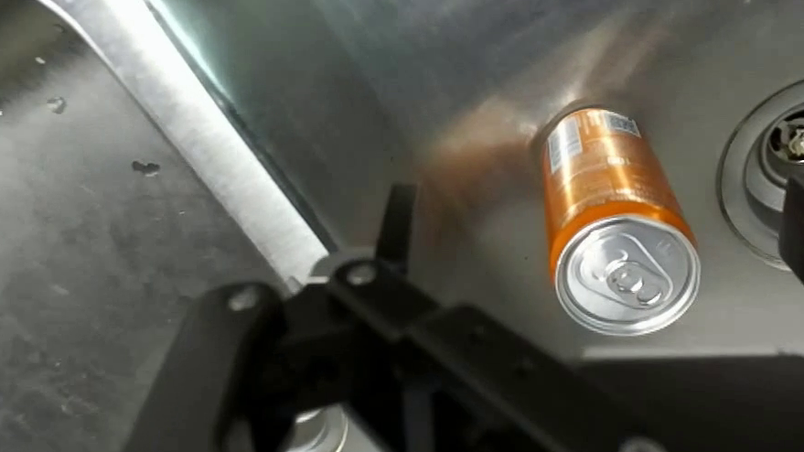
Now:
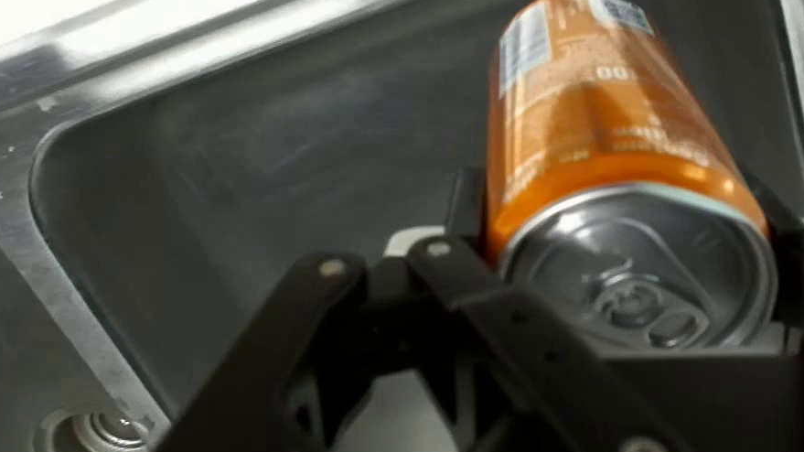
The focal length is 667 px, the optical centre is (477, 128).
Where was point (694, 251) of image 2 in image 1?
moved
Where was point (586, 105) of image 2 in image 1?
moved
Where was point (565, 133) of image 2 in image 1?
moved
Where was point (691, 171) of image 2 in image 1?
moved
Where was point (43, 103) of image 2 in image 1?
out of view
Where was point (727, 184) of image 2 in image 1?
moved
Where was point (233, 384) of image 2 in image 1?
on the gripper
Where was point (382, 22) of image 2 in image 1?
out of view
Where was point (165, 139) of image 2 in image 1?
out of view
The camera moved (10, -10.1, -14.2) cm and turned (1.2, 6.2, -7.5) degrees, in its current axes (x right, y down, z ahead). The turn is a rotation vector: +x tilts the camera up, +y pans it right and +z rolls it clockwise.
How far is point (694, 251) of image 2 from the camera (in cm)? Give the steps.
Same point in image 1: it moved, so can't triangulate
Depth: about 12.9 cm
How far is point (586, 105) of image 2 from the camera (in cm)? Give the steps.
Same point in image 1: it moved, so can't triangulate
Depth: about 14.4 cm
